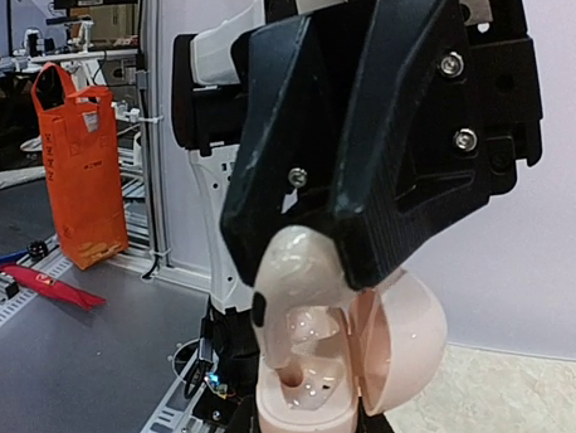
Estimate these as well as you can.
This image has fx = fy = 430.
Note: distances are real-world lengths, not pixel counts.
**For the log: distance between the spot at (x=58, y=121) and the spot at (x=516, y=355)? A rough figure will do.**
roughly 88 cm

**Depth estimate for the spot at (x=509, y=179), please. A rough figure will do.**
roughly 12 cm

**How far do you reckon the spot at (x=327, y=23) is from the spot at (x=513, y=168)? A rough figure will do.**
roughly 7 cm

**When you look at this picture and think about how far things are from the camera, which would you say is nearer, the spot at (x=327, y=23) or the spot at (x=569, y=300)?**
the spot at (x=327, y=23)

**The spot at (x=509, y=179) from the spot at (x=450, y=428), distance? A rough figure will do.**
roughly 53 cm

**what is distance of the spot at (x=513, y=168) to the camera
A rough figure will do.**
roughly 12 cm

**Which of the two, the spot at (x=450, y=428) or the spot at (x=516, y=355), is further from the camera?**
the spot at (x=516, y=355)

